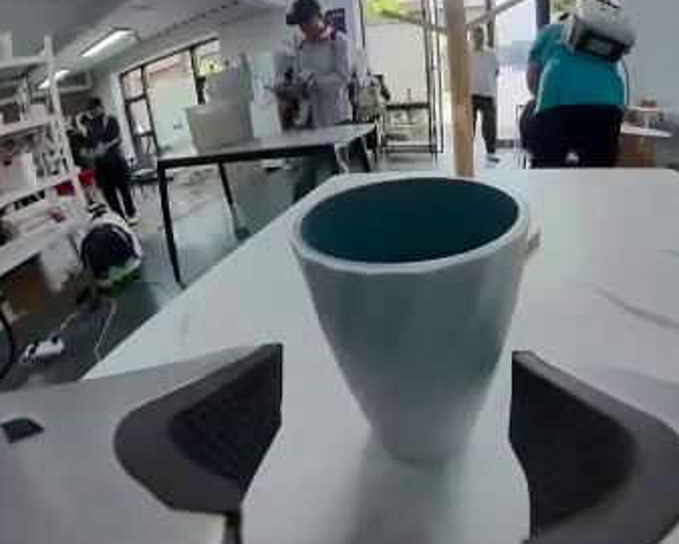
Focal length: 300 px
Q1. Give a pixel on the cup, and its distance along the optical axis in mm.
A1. (414, 307), 74 millimeters

